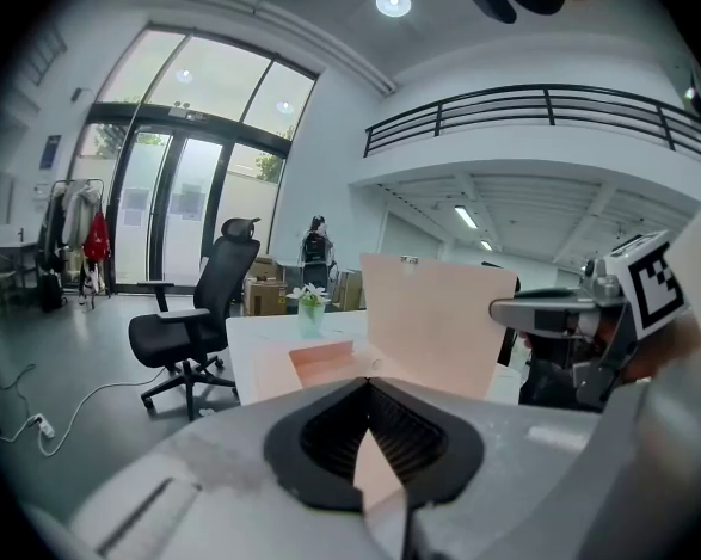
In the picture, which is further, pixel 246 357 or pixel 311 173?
pixel 311 173

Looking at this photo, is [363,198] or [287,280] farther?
[363,198]

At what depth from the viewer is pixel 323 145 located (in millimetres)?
2694

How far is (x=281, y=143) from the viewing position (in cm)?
246.6

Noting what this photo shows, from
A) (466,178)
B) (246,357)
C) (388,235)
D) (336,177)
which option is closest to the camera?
(246,357)

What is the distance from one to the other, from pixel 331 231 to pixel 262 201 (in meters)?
1.268

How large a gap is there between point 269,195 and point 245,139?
3.168 feet

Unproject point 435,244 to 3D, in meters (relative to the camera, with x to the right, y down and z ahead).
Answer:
(2.661, -1.155, 5.265)

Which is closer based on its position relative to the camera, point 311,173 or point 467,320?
point 467,320

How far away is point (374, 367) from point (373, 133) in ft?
13.190

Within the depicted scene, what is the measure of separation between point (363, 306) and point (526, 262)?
4597 mm

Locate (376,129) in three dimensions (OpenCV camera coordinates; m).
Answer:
(0.454, -2.914, 2.879)

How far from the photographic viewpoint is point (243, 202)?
2.482 meters

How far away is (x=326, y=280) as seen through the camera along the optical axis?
2.176 meters

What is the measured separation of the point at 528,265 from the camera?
3.551m

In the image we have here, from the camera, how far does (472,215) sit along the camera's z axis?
326.0 cm

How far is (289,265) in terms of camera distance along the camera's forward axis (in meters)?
2.452

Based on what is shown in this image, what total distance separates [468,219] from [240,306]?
13.991ft

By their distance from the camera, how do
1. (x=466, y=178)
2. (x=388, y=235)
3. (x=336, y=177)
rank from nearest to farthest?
(x=466, y=178), (x=336, y=177), (x=388, y=235)

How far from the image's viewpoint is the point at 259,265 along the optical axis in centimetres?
234.5

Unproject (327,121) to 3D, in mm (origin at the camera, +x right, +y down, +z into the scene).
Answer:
(-445, -2796, 2593)

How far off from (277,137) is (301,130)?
15.82 inches

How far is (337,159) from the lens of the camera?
2.895 meters
